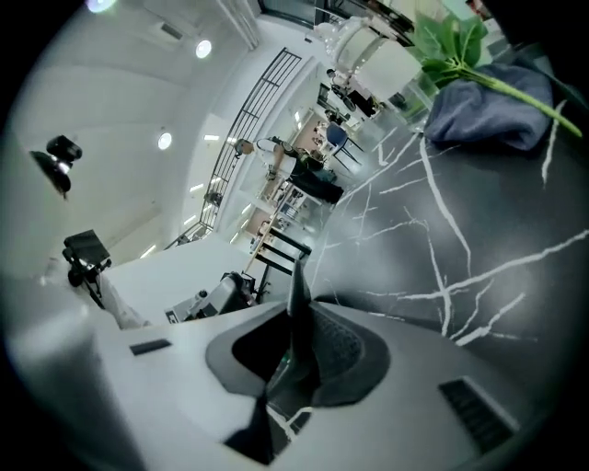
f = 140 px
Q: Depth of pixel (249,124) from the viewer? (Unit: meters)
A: 3.5
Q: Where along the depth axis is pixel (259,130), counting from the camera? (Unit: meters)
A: 3.6
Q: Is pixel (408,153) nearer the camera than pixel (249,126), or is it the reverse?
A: pixel (408,153)
